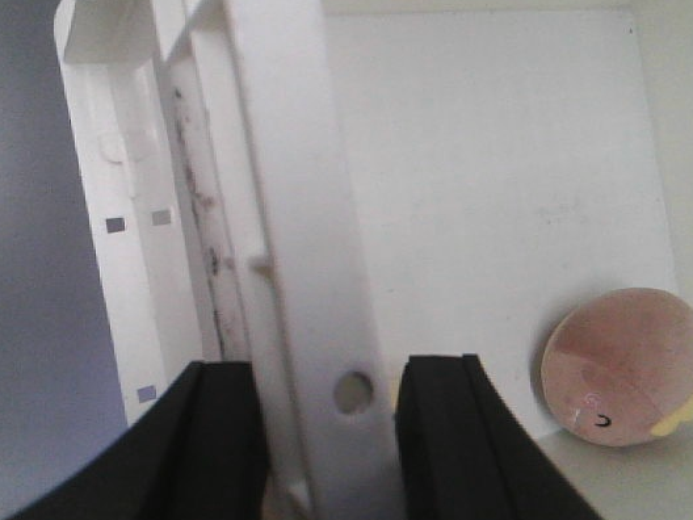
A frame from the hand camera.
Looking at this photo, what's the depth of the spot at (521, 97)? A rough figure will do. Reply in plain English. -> From where the picture was taken, the spot at (521, 97) is about 396mm away.
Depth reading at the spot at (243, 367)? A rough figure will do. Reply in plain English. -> The spot at (243, 367) appears at a camera distance of 104mm.
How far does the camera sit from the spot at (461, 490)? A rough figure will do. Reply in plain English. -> The estimated depth of the spot at (461, 490) from the camera is 75mm.
